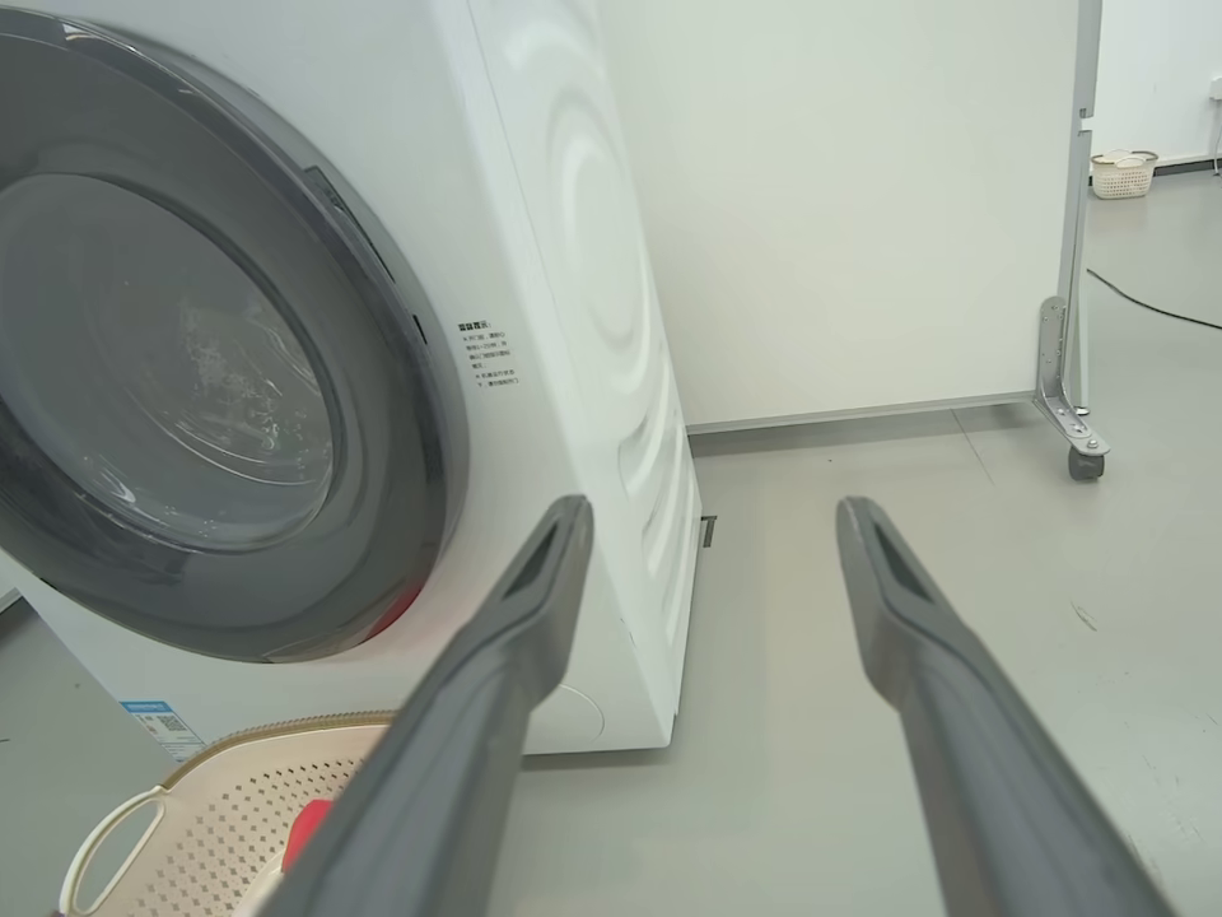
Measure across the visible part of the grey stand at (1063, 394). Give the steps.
Actual span ≈ 22.0 cm
Edge pixels: (1041, 317), (1087, 479)
Span in pixels = sqrt((1087 - 1041)^2 + (479 - 317)^2) = 168 px
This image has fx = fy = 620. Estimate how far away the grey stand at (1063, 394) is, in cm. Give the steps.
Depth = focal length * actual span / span in pixels = 620 * 22.0 / 168 = 81.2 cm
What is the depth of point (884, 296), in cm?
83.9
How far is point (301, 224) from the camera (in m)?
0.328
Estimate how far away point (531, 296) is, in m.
0.375
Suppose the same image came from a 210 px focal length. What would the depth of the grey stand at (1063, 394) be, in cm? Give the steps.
Depth = focal length * actual span / span in pixels = 210 * 22.0 / 168 = 27.5 cm
